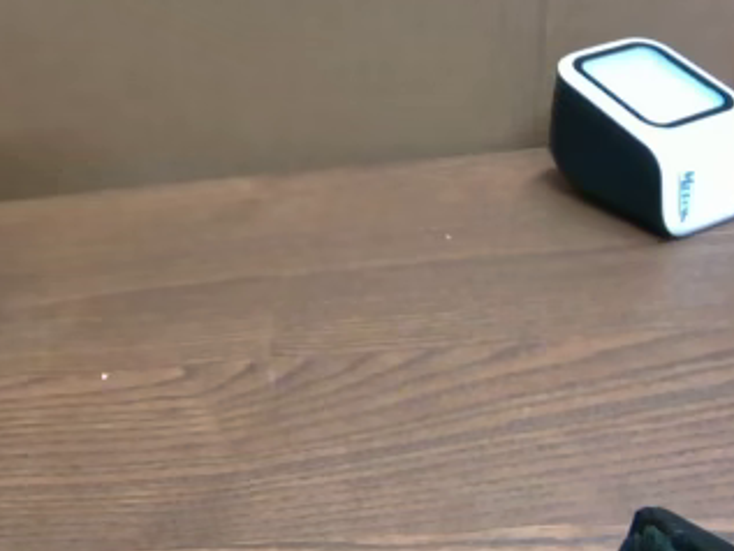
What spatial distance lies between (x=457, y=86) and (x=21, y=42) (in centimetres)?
34.8

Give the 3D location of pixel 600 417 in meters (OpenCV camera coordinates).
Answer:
(0.103, 0.064, 0.357)

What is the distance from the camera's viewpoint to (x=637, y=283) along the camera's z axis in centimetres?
44.9

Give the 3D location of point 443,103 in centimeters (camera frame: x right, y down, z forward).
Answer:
(5.8, -13.7, 61.3)

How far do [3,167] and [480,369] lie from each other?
462mm

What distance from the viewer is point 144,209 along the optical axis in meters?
0.577

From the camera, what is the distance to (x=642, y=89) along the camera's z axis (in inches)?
19.63

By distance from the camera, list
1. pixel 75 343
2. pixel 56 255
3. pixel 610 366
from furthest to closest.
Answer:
pixel 56 255, pixel 75 343, pixel 610 366

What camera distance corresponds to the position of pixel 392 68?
0.596m

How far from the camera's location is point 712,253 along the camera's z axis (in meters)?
0.475

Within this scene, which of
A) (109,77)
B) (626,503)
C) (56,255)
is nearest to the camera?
(626,503)

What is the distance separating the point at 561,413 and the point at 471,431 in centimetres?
4.3

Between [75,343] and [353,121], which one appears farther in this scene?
[353,121]

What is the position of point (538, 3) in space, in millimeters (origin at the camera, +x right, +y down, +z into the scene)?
(123, -201, 578)

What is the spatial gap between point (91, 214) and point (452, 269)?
0.292 m

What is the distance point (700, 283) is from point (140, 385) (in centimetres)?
31.2

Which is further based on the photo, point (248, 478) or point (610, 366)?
point (610, 366)

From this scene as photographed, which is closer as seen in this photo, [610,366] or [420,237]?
[610,366]

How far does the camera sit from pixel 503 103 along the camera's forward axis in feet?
2.020

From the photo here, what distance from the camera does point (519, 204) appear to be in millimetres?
544

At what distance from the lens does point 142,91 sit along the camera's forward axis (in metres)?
0.594

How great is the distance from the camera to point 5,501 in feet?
1.046

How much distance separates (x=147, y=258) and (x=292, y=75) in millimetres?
194
